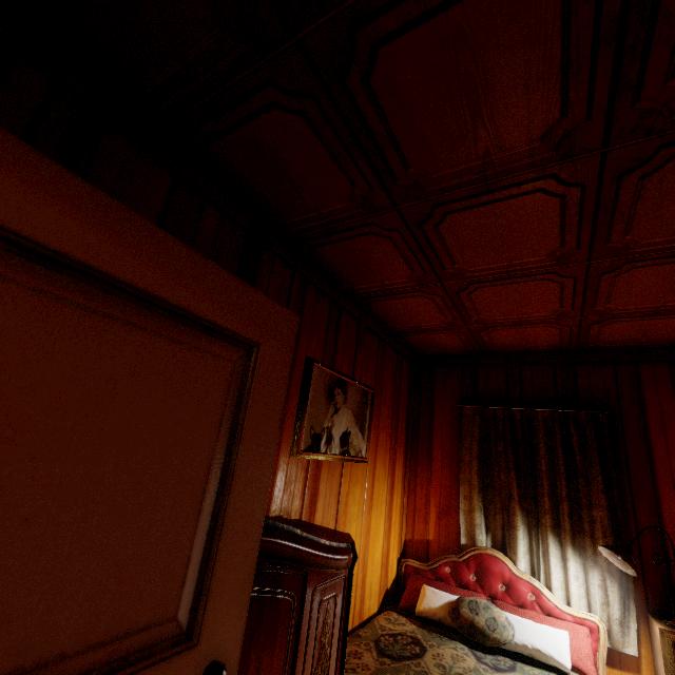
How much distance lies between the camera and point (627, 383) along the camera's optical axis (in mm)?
2988

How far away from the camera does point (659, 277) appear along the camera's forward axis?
199 centimetres

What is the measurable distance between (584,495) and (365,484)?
183cm

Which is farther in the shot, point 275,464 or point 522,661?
point 522,661

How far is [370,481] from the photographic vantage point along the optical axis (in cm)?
293

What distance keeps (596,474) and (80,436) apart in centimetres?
350

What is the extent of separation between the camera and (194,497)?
750 mm

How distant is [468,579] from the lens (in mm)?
2963

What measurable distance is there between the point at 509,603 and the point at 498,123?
3439mm

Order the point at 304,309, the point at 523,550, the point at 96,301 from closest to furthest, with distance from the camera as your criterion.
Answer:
the point at 96,301 < the point at 304,309 < the point at 523,550

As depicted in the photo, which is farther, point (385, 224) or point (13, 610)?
point (385, 224)

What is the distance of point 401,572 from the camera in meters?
3.25

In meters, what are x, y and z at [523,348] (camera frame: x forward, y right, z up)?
(3.39, 1.87, -0.11)

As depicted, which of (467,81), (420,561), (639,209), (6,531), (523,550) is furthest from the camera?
(420,561)

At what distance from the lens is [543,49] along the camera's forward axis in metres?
1.00

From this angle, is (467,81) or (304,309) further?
(304,309)

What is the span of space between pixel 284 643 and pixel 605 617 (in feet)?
8.91

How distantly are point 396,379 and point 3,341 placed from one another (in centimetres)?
327

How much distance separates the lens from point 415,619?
108 inches

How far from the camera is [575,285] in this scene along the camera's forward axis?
7.15 feet

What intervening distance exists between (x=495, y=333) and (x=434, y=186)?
6.50 ft

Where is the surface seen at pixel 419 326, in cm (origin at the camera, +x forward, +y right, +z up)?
(319, 77, 10)

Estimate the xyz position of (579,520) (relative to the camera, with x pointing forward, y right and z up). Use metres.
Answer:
(2.80, 2.01, -1.52)
